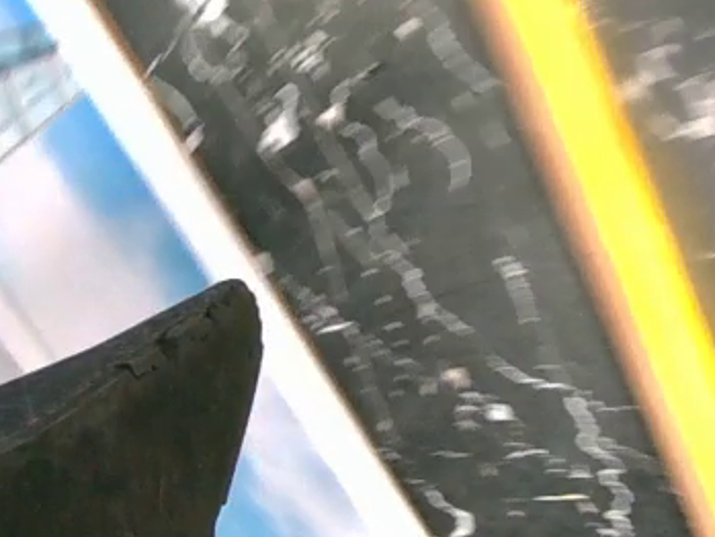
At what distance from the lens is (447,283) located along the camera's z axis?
12.82 inches

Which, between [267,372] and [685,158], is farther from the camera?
[267,372]

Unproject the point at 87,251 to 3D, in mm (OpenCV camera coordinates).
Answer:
(-89, -7, 325)

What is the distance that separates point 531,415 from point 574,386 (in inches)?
0.78

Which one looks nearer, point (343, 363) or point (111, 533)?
point (111, 533)

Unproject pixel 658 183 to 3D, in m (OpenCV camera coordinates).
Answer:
(0.111, -0.031, 0.313)

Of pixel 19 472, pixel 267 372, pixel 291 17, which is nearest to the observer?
pixel 19 472

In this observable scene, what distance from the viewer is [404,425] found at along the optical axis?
341 millimetres

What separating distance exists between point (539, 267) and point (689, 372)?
0.07 meters

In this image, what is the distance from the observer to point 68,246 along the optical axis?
0.32 meters

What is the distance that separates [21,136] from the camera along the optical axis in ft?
1.03

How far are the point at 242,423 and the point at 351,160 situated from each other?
18.0 cm

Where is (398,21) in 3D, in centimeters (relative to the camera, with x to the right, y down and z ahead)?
(1.4, -8.5, 30.2)

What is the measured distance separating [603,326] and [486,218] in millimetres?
62

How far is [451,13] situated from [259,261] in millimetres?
110

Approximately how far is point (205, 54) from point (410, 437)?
0.16 metres

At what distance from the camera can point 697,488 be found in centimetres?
34.3

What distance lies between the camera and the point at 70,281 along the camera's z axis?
0.33 meters

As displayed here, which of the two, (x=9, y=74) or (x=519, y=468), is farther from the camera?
(x=519, y=468)

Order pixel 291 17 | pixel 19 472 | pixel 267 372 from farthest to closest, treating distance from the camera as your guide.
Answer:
1. pixel 267 372
2. pixel 291 17
3. pixel 19 472

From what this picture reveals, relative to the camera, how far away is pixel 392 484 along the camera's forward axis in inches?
13.68

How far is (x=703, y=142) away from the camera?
308 mm

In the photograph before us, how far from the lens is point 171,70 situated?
1.017ft
